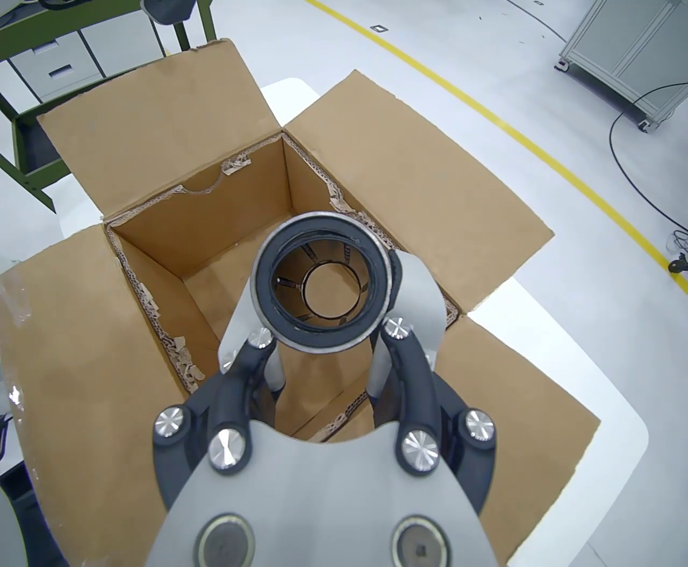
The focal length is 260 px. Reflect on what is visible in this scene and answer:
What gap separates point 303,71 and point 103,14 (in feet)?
4.637

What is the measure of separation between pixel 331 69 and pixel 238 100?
5.681ft

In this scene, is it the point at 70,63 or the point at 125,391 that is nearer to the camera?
the point at 125,391

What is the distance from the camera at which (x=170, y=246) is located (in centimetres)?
33.6

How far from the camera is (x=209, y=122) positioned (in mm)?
289

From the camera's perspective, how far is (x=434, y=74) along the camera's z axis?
5.427 ft

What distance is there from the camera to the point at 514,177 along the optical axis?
1.338 meters

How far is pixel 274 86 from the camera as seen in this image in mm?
579

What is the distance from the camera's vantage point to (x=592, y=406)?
1.135ft

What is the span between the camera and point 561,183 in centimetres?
133.8

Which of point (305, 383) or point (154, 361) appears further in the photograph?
point (305, 383)

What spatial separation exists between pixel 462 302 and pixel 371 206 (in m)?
0.132

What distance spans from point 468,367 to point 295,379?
228 millimetres

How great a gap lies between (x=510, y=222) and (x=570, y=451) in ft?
0.633

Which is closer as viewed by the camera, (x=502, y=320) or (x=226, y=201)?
(x=226, y=201)

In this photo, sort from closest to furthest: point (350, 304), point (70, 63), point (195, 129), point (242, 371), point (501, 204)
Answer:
point (242, 371), point (501, 204), point (195, 129), point (350, 304), point (70, 63)

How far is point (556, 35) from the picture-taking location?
2044mm

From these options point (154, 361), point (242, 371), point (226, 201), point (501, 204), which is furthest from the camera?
point (226, 201)

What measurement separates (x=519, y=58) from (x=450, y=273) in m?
2.662

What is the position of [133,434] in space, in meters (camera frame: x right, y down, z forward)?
(-0.151, 0.123, 0.184)

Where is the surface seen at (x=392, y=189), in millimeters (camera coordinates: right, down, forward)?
(61, -88, 272)

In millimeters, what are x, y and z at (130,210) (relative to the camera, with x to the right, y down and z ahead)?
(-219, -65, 269)

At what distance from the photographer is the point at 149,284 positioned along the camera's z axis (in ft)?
0.856
